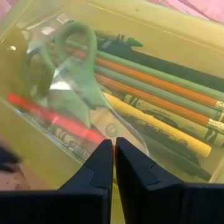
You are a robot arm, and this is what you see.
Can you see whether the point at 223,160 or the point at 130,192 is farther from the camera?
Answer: the point at 223,160
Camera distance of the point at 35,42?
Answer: about 20.1 centimeters
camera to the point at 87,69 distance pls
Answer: about 17.9 centimeters
